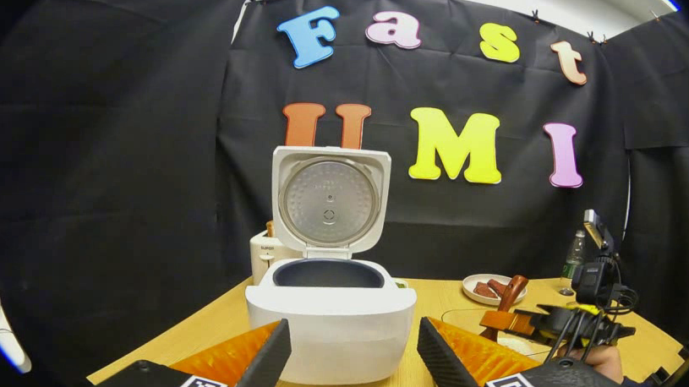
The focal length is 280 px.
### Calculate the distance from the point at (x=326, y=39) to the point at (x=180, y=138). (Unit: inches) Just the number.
28.6

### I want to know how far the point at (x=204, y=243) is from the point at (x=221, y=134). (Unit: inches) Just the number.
19.1

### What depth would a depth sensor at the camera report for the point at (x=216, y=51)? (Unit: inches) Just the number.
34.8

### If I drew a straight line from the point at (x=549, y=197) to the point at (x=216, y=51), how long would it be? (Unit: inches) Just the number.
59.2

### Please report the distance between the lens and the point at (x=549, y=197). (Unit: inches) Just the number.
32.9

